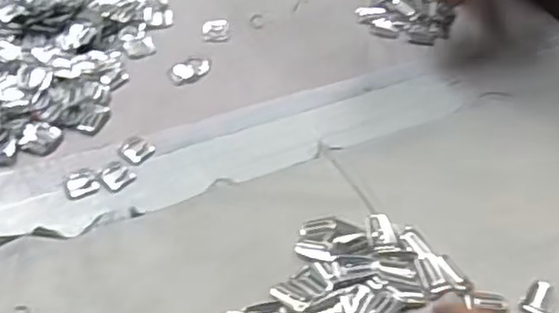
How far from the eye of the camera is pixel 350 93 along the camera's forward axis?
2.570ft

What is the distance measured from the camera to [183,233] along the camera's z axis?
0.629 meters

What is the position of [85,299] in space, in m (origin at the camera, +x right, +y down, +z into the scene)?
(-0.174, 0.129, 0.571)

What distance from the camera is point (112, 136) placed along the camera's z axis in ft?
2.341

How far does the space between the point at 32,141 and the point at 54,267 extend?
0.168 meters

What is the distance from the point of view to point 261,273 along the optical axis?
23.58 inches

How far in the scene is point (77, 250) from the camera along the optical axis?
60.6cm

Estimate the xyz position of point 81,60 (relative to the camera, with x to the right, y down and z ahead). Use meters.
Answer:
(-0.238, -0.116, 0.766)

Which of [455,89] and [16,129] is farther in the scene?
[455,89]

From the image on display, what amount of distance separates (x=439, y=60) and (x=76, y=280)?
0.543 meters

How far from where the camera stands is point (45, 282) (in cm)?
57.8

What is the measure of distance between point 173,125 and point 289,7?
10.91 inches

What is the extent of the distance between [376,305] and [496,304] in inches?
4.66

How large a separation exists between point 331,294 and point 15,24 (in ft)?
1.637

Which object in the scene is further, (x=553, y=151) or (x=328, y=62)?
(x=328, y=62)

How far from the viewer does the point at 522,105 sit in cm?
79.7

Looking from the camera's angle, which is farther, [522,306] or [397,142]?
[397,142]

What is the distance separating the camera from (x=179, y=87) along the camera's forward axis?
0.775m

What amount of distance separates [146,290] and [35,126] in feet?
0.809

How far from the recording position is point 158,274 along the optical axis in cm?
59.5

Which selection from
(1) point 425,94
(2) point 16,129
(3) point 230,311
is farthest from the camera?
(1) point 425,94

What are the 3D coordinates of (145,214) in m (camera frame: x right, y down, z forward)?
(-0.135, 0.059, 0.640)

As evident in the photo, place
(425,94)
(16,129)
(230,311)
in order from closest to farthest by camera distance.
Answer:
1. (230,311)
2. (16,129)
3. (425,94)
